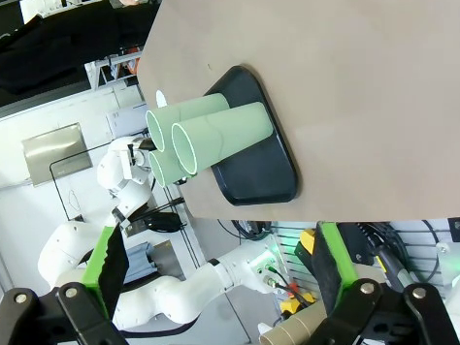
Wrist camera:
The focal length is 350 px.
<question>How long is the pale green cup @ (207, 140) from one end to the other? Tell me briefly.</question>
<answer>Approximately 0.169 m.</answer>
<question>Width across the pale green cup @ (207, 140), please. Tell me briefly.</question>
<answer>0.074 m wide.</answer>
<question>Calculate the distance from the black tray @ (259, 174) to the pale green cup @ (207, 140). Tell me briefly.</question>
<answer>Around 0.206 m, point to point.</answer>
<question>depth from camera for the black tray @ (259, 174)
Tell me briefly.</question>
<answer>0.698 m.</answer>
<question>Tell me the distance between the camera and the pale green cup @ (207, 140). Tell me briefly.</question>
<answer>Looks like 0.534 m.</answer>
